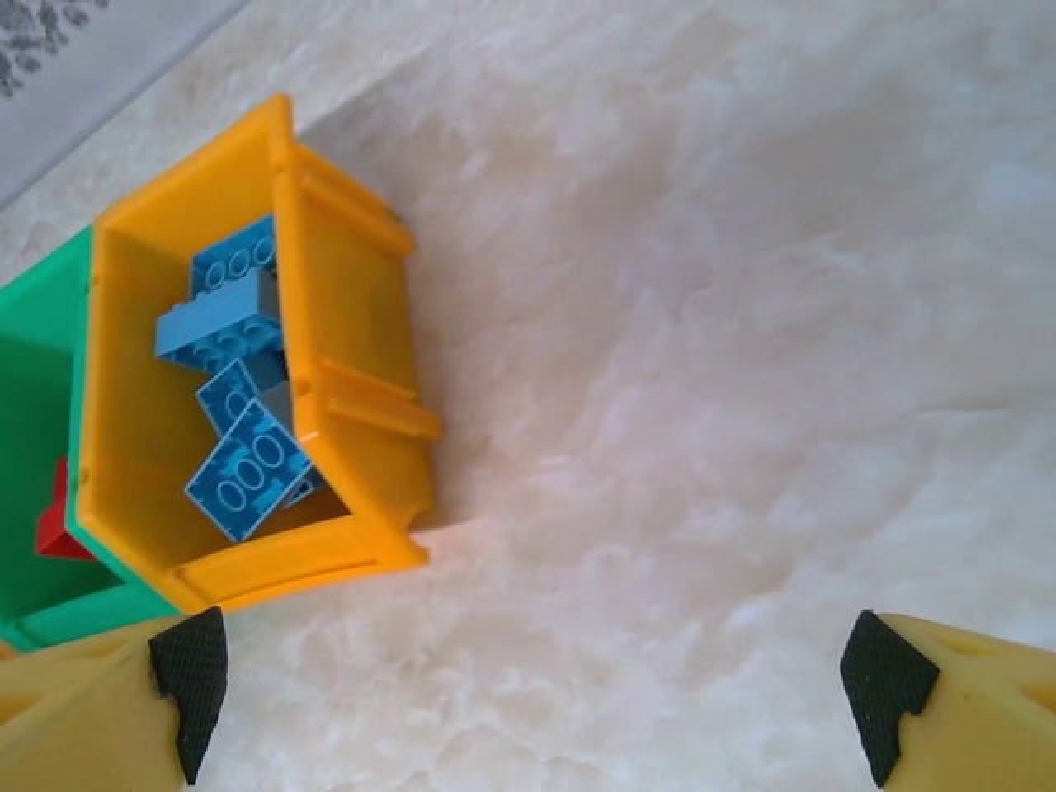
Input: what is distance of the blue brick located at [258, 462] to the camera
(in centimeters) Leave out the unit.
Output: 24.2
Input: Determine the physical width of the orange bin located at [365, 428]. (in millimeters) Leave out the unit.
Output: 131
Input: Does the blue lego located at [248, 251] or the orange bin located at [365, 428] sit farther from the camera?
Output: blue lego
